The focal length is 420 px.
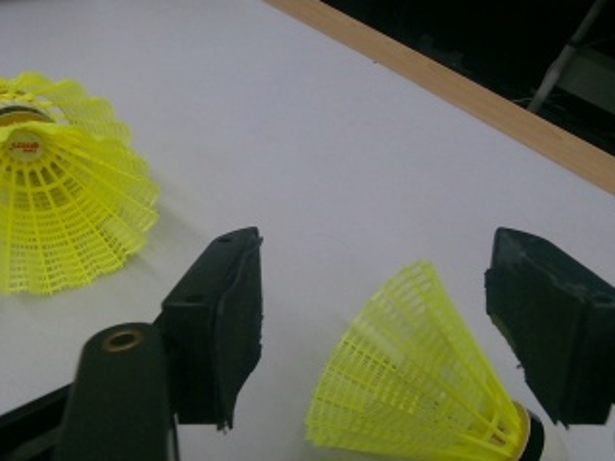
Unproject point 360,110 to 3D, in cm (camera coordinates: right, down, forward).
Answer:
(3.5, -7.9, 27.4)

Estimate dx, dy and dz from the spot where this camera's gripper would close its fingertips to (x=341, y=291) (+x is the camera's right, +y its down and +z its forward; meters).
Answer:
(-0.003, 0.017, 0.068)

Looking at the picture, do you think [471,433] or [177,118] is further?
[177,118]

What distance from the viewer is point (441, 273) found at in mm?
194

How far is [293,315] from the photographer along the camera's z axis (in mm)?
168

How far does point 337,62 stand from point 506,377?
0.246 metres

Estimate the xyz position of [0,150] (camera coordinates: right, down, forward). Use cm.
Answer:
(-11.4, -3.0, 16.4)

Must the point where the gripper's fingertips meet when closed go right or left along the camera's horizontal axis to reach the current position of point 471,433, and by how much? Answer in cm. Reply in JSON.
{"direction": "right", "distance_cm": 3.2}

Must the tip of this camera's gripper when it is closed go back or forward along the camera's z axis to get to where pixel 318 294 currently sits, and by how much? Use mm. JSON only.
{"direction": "forward", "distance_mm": 65}

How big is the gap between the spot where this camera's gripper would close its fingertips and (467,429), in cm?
6.1

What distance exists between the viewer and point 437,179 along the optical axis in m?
0.240

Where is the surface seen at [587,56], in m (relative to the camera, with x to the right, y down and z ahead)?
(0.881, -0.549, 1.245)

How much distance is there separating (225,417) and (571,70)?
1.592 m

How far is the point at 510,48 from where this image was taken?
4.517 ft

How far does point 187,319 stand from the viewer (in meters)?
0.067

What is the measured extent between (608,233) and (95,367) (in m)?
0.268

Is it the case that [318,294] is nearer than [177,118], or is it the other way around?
[318,294]

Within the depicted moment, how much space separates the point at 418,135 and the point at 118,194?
0.595 ft

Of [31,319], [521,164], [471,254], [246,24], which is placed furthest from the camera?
[246,24]

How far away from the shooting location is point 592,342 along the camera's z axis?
0.211ft

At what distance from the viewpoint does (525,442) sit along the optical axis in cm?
11.8

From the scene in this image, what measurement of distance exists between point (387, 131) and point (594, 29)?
1368 millimetres

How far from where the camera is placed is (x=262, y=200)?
207mm

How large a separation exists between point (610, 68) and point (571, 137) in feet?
4.014

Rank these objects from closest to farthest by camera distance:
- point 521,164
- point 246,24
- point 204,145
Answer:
point 204,145, point 521,164, point 246,24

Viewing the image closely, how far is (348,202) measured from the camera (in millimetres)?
216

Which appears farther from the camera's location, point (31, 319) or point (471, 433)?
point (31, 319)
